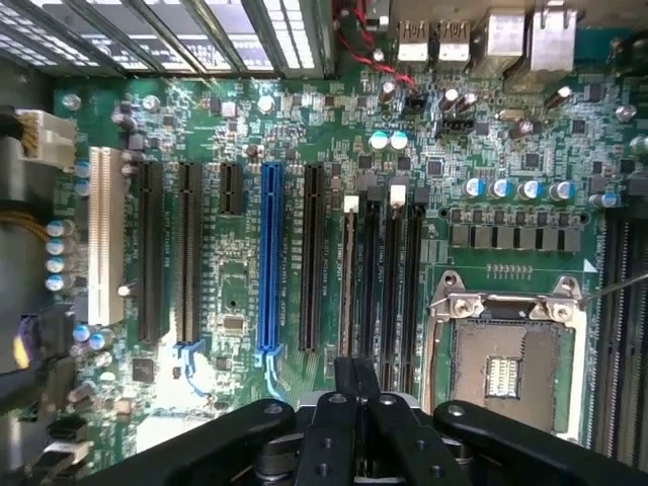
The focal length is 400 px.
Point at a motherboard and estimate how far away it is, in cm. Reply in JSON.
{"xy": [277, 228], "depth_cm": 19.2}
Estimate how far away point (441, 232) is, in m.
0.193
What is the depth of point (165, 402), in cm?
20.7
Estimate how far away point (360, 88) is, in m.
0.192
